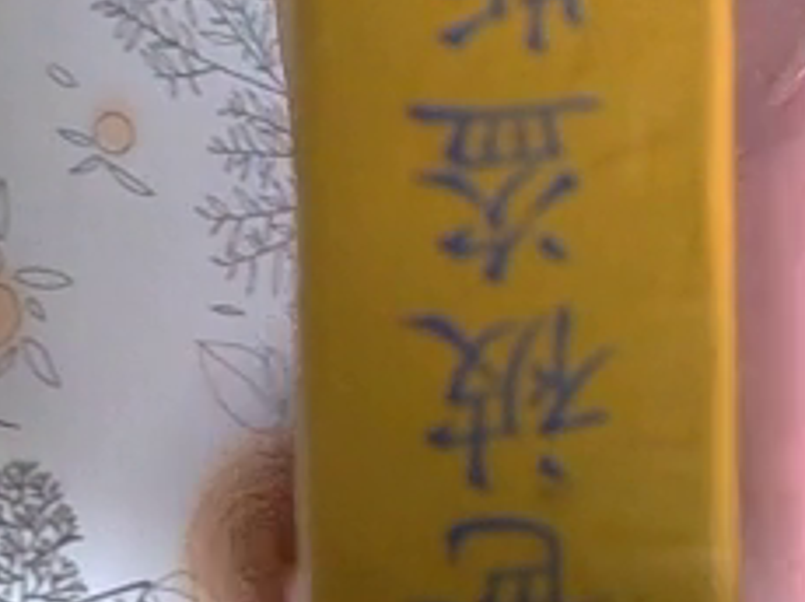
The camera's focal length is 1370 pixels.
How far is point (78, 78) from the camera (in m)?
0.249
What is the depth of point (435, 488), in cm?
5.1
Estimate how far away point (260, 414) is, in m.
0.276
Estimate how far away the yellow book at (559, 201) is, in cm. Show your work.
Physical size: about 1.6 cm
Edges: (301, 204), (724, 200)
Size in the image = sqrt((724 - 301)^2 + (204 - 200)^2) = 423 px
Depth = focal length * physical size / size in the image = 1370 * 1.6 / 423 = 5.2 cm
